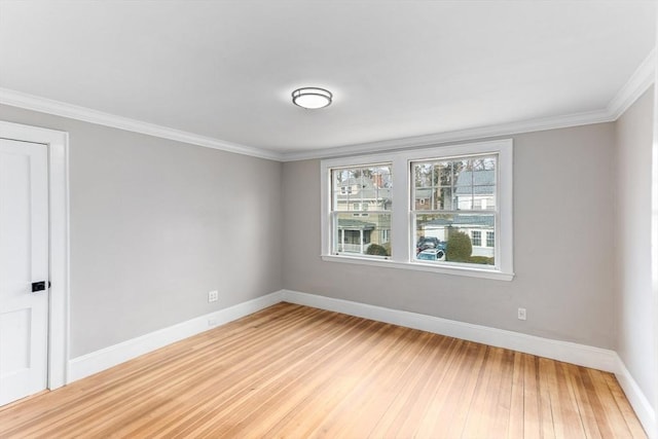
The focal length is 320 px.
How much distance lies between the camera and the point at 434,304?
4000 millimetres

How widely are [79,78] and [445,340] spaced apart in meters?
4.26

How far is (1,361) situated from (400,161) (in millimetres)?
4401

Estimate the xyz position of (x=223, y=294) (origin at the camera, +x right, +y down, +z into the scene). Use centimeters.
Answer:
(-144, 103, 432)

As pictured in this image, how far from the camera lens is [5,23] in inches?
61.4

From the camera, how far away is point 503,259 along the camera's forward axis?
3.54 meters

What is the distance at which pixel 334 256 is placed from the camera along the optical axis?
485 cm

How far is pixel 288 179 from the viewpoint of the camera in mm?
5262

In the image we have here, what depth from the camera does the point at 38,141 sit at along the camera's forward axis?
267 cm

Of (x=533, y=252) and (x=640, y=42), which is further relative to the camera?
(x=533, y=252)

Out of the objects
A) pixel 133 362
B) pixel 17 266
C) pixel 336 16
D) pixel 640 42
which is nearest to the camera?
pixel 336 16

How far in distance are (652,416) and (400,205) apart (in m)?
2.89

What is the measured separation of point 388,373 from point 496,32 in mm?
2816

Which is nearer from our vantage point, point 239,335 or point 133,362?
point 133,362

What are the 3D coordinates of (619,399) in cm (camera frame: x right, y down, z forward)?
(236, 146, 256)

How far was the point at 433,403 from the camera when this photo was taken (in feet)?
8.34

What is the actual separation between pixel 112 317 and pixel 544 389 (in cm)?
409

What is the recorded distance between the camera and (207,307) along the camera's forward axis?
4.11 metres

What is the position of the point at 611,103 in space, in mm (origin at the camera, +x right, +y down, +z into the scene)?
(2462, -1013, 2756)

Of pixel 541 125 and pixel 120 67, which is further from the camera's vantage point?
pixel 541 125

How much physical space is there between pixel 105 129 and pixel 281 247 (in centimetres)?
297

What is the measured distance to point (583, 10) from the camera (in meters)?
1.48

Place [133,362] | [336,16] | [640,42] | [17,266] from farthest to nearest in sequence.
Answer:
1. [133,362]
2. [17,266]
3. [640,42]
4. [336,16]
